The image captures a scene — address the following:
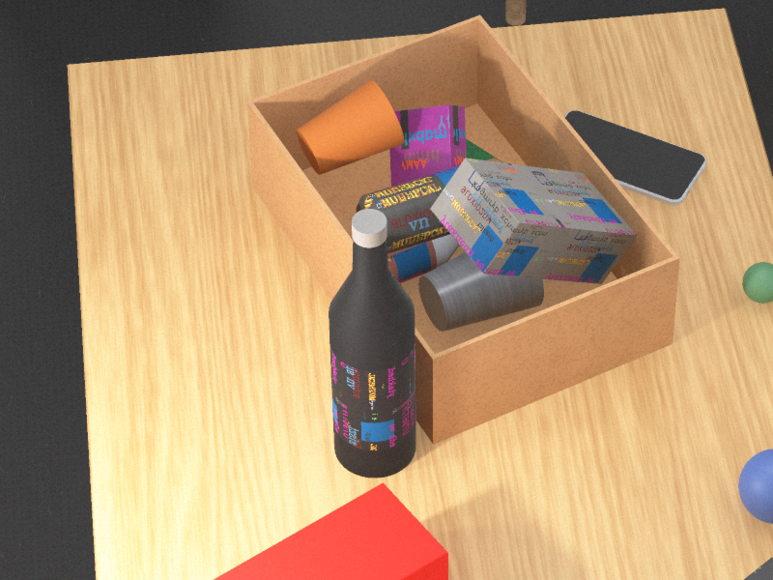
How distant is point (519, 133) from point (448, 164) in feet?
0.428

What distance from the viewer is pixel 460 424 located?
108.33 inches

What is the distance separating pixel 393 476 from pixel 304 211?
289 mm

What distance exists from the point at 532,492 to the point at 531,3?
1.556 meters

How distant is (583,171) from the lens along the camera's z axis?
2865 mm

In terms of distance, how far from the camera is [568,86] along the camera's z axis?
3.073 m

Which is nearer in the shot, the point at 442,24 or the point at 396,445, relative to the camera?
the point at 396,445

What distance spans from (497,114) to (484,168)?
11.62 inches

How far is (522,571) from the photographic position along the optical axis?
2.651m

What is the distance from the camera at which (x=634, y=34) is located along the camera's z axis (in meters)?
3.126

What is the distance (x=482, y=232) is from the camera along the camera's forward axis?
270.3cm

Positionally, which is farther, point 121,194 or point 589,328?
point 121,194

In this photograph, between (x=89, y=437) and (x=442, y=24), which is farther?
(x=442, y=24)

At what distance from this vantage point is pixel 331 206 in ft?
9.702

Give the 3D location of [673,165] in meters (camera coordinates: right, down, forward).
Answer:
(0.289, -0.125, 2.982)

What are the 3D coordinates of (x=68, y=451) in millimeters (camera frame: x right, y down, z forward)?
(-388, 197, 3614)

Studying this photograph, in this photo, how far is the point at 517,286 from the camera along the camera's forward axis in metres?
2.802
